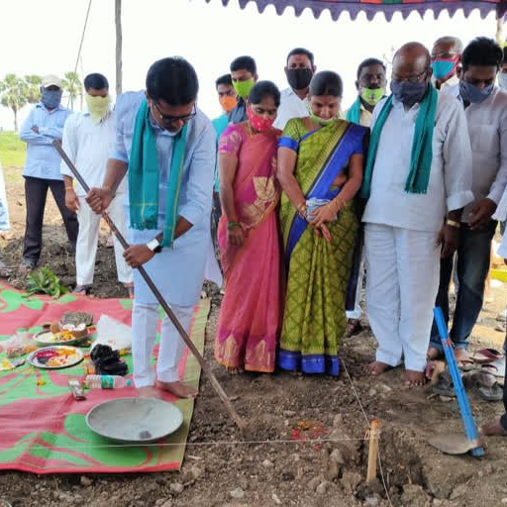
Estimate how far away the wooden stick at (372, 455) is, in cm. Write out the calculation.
Endpoints: (375, 419), (370, 482)
Real size ≈ 28.7 cm
Size in the image = √((375 - 370)² + (482 - 419)²) = 63 px
Focal length ≈ 500 px
Depth = focal length · real size / size in the image = 500 · 28.7 / 63 = 227.8 cm
